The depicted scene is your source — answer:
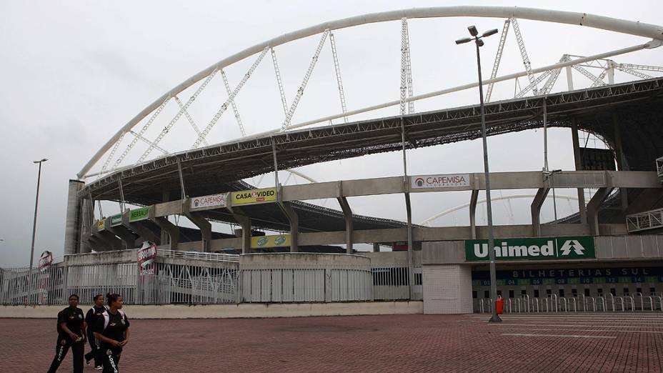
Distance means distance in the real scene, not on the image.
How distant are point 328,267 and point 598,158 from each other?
35.4 metres

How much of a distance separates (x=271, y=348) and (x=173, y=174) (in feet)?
170

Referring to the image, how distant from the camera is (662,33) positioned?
4319cm

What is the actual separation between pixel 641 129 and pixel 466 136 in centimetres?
1781

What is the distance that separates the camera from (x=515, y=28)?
4634 centimetres

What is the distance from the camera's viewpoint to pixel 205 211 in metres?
74.3

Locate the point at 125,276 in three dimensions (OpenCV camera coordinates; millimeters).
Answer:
(-10086, 4422, 26141)

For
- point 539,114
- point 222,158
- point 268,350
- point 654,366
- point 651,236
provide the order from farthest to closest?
point 222,158 > point 539,114 > point 651,236 > point 268,350 > point 654,366

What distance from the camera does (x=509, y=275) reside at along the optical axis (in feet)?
98.6

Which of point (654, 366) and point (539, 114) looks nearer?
point (654, 366)

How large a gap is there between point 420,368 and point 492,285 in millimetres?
12604

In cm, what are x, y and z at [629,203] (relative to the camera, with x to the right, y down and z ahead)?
(3383, 190, 6059)

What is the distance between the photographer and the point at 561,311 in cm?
2822

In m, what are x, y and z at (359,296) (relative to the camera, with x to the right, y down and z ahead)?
(1.43, 5.60, 27.09)

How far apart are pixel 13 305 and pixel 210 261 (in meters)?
11.4

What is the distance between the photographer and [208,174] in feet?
205

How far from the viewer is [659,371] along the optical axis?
26.8ft

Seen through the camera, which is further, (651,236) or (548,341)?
(651,236)

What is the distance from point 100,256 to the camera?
2866 cm

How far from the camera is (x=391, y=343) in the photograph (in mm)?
12953

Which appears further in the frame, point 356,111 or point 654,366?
point 356,111

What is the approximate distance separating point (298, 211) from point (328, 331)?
60.0 meters

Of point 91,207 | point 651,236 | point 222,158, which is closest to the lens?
point 651,236
